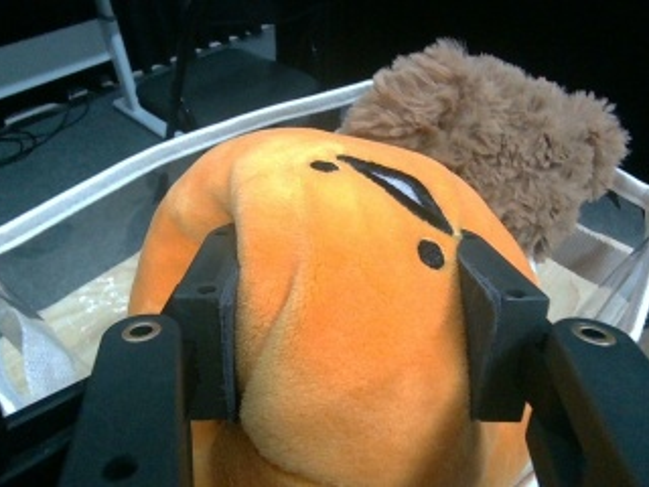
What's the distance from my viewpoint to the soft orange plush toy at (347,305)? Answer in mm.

82 millimeters, roughly.

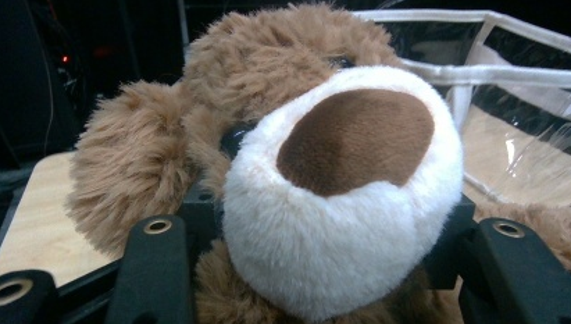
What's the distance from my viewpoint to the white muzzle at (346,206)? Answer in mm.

64 millimeters, roughly.

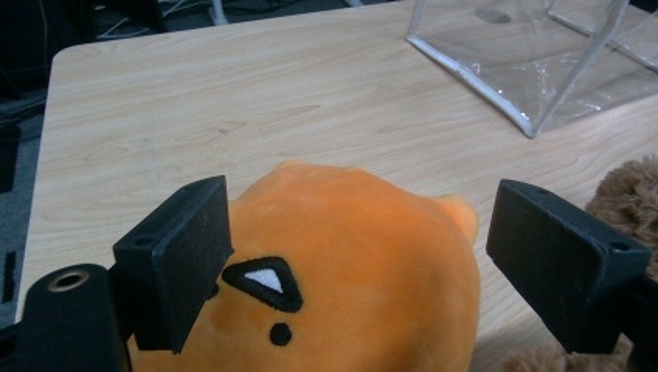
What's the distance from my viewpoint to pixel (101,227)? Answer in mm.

227 millimeters, roughly.

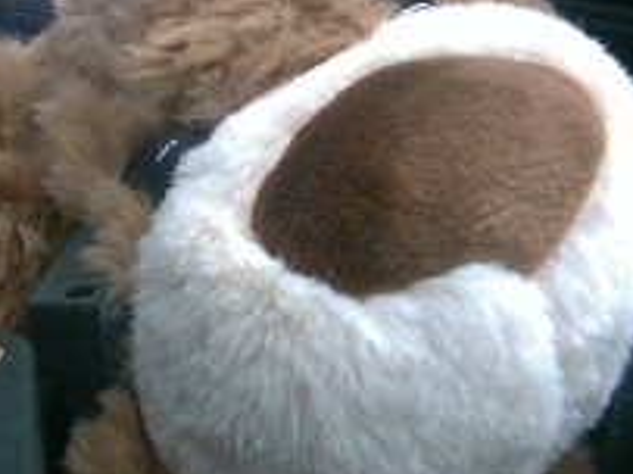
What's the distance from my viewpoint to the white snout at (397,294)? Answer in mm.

66 millimeters, roughly.

